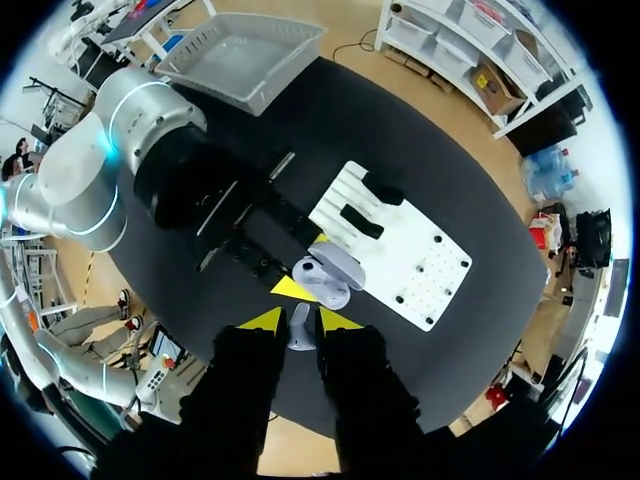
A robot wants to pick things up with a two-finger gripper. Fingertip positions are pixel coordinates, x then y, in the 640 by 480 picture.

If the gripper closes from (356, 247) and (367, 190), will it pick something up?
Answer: No

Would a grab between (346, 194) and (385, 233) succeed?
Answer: No

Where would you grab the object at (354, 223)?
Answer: [[337, 205], [380, 240]]

